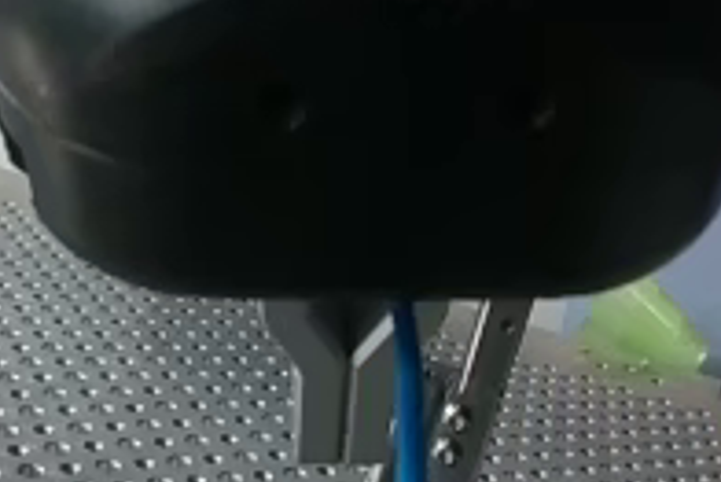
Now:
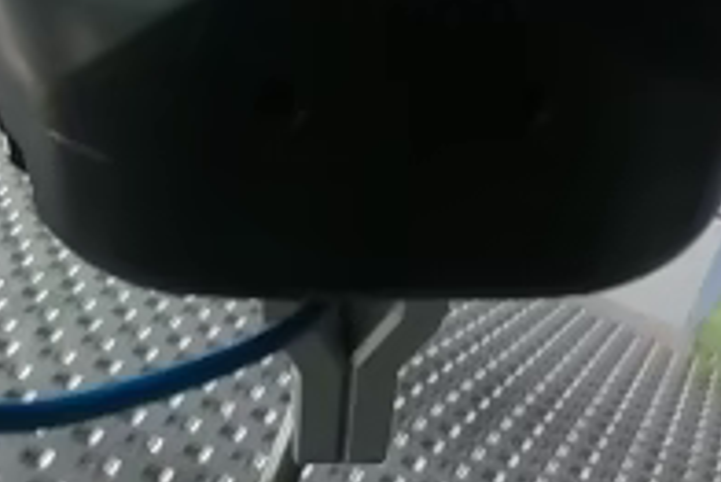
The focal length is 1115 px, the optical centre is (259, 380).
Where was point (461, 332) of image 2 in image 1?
hidden
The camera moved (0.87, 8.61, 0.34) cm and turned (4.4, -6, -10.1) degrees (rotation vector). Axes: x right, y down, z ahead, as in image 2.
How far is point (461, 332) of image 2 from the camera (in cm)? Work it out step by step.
Same point in image 1: hidden, so can't triangulate
Depth by eye ≈ 45.8 cm
